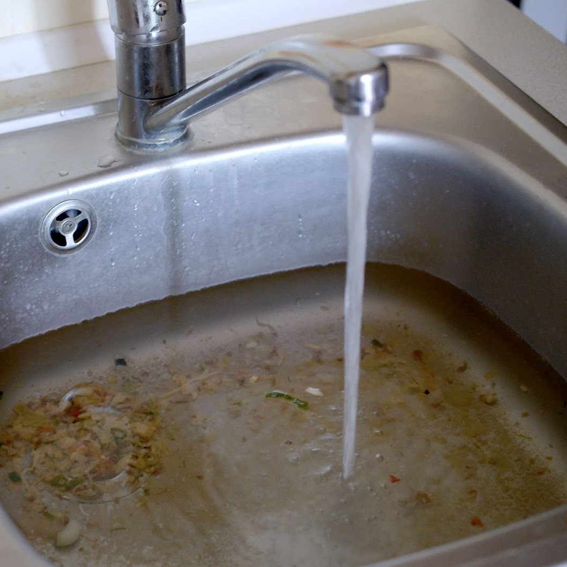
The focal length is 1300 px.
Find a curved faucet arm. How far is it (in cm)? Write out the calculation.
Location: (274, 63)
Endpoints: (147, 113), (384, 63)
Size in the image = sqrt((384 - 147)**2 + (113 - 63)**2) = 242 px
Actual size ~ 14.9 cm
Distance from the camera = focal length * actual size / size in the image = 1300 * 14.9 / 242 = 80.0 cm
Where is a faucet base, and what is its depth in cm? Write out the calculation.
Location: (137, 125)
Endpoints: (118, 110), (180, 143)
Size in the image = sqrt((180 - 118)**2 + (143 - 110)**2) = 70 px
Actual size ~ 5.4 cm
Distance from the camera = focal length * actual size / size in the image = 1300 * 5.4 / 70 = 100.3 cm
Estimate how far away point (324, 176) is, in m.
1.041
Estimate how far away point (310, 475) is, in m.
0.928
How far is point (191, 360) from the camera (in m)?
1.018
